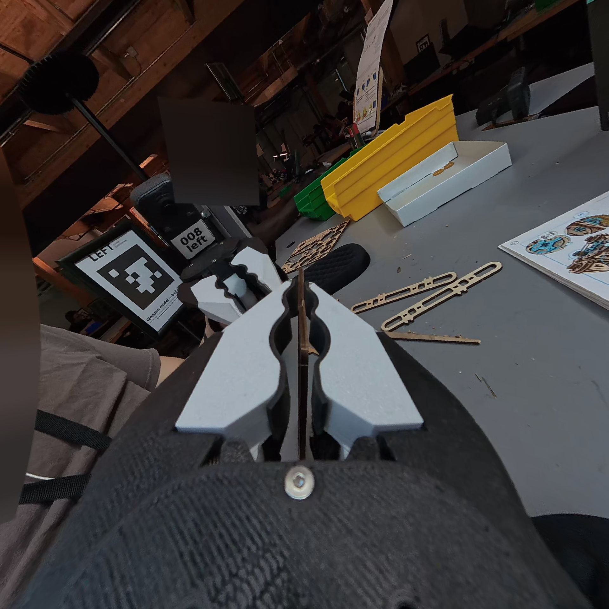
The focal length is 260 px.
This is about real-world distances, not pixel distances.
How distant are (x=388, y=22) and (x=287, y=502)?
4.801ft

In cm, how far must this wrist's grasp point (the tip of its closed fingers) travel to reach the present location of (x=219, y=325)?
14.7

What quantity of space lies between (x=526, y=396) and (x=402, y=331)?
0.116 meters

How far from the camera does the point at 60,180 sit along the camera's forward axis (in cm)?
429.7

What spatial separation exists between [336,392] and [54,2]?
15.606ft

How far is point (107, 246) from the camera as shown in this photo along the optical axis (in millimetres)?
715

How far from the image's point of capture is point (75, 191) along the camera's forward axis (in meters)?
4.414

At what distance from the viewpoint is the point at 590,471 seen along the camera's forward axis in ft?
0.410

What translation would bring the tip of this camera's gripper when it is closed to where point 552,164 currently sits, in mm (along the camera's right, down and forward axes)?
(313, -162, 167)

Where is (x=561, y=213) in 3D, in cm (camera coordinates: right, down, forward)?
(25.6, -9.1, 25.5)

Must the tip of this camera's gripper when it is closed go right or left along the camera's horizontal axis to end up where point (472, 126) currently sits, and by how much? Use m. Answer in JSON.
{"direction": "right", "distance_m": 0.407}

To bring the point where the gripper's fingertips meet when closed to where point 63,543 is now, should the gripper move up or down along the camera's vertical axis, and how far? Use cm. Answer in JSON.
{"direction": "down", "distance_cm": 5.6}

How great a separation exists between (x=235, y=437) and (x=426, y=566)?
4.4 cm

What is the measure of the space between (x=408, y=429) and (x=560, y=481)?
13.4 cm

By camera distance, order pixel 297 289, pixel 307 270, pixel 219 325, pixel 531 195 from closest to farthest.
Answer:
pixel 297 289 → pixel 219 325 → pixel 531 195 → pixel 307 270

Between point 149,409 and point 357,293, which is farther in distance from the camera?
point 357,293

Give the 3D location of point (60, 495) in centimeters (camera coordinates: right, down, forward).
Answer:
(-20.1, 15.7, 21.0)

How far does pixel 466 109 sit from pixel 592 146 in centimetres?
300.4

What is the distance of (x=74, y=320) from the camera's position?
4.503 metres

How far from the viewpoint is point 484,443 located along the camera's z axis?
60mm

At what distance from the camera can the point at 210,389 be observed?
0.241 feet

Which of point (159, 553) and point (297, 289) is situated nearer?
point (159, 553)

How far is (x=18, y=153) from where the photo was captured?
393.3cm

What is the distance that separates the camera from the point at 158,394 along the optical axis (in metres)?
0.072

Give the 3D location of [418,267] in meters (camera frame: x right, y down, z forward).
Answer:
(0.148, -0.048, 0.330)

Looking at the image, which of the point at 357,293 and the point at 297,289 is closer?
the point at 297,289

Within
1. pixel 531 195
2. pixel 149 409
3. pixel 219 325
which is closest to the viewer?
pixel 149 409
